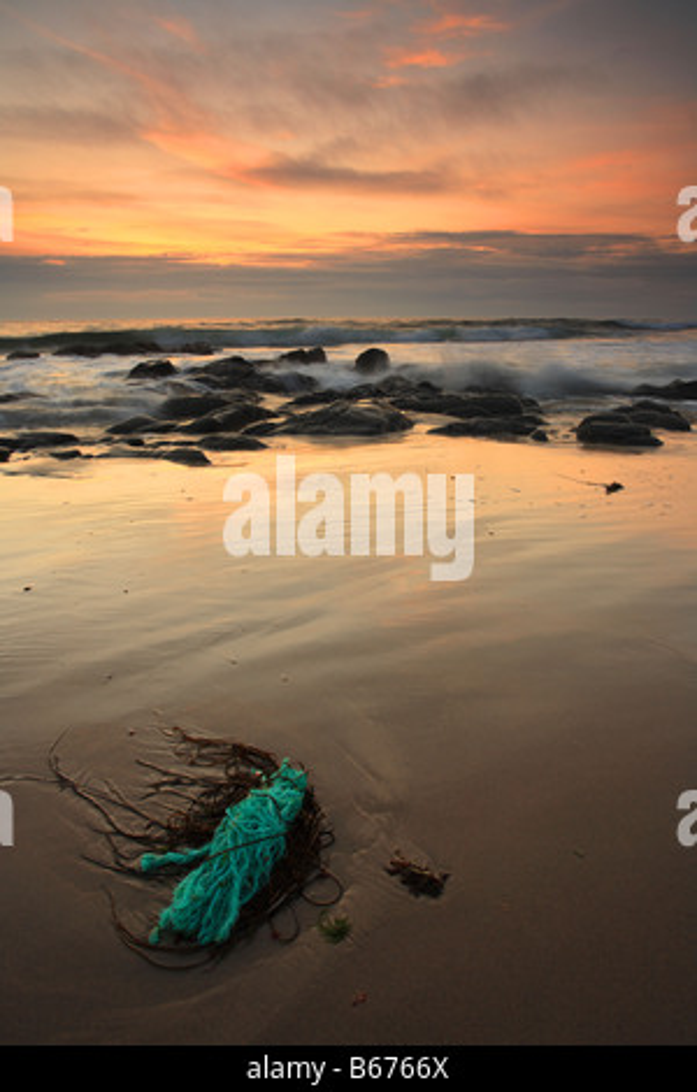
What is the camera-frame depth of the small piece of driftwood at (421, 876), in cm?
192.4
